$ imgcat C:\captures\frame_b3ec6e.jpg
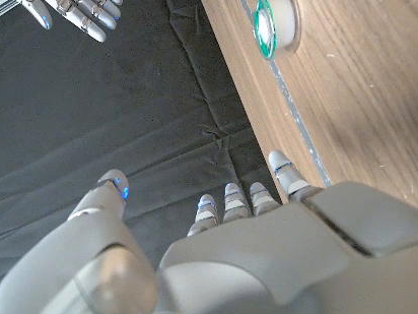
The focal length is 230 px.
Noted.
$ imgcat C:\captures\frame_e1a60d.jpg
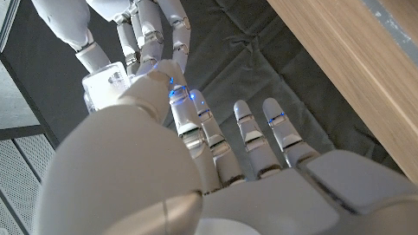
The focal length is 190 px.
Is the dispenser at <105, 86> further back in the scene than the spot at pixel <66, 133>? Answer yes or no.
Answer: No.
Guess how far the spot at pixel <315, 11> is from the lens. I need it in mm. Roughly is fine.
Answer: 309
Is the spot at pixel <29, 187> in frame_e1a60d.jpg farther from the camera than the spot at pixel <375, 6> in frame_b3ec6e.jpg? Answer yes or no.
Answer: Yes.
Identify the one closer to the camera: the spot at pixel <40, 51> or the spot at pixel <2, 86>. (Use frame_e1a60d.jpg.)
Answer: spot at pixel <40, 51>
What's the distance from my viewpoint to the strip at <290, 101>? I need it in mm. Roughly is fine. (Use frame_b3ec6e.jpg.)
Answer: 284
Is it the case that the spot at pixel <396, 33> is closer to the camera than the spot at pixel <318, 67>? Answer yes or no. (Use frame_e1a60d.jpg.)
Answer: Yes.
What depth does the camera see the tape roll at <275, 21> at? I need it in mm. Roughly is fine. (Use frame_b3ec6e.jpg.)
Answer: 205
